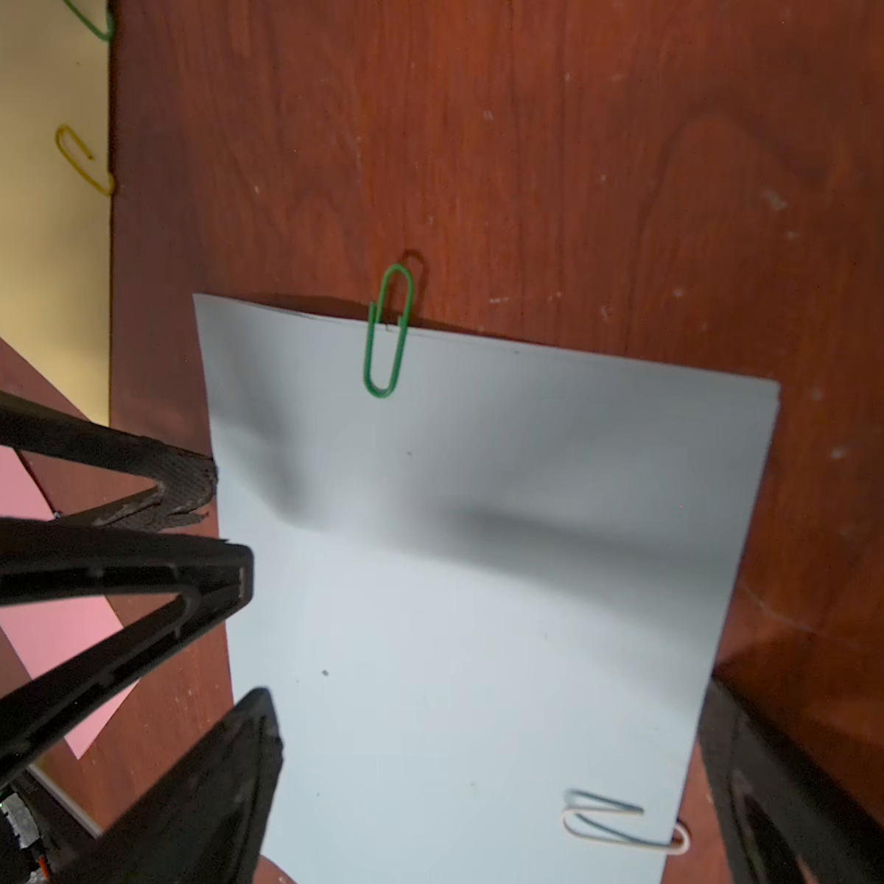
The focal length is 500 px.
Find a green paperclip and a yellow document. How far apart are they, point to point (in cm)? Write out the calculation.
Green paperclip: pixel (373, 308), depth ~ 11.0 cm
Yellow document: pixel (0, 62), depth ~ 15.8 cm
Difference in the image plane ~ 15.6 cm
Depth difference = 15.8 - 11.0 = 4.8 cm
Straight-line distance = sqrt(difference in the image plane**2 + depth difference**2) = sqrt(15.6**2 + 4.8**2) = 16.3 cm
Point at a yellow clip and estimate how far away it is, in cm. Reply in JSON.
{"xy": [64, 130], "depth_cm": 14.9}
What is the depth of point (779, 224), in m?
0.07
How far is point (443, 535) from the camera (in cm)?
11.6
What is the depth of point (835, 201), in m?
0.07
